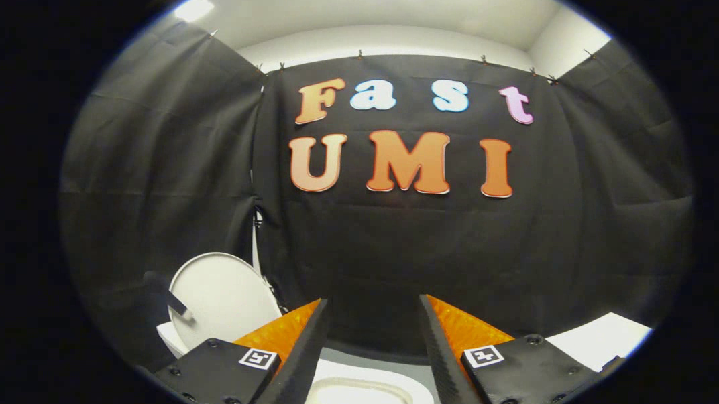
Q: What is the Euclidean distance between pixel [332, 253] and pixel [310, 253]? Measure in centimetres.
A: 14.7 cm
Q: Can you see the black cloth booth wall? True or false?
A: True
